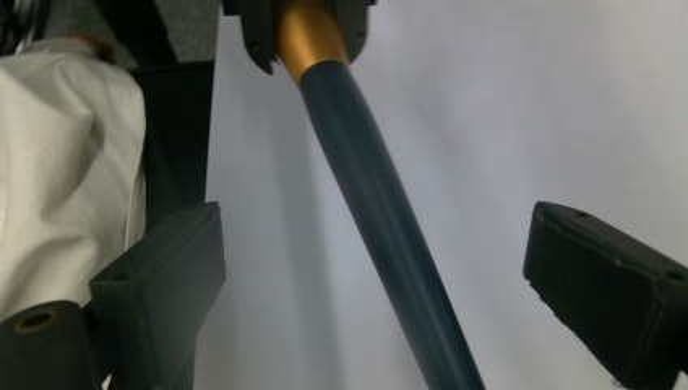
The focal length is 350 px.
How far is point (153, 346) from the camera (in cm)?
6.2
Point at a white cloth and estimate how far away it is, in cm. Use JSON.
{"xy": [72, 119], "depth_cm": 24.4}
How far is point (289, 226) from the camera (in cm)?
18.8
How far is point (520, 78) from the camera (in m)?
0.207
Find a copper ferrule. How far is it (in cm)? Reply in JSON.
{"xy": [312, 44], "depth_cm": 11.0}
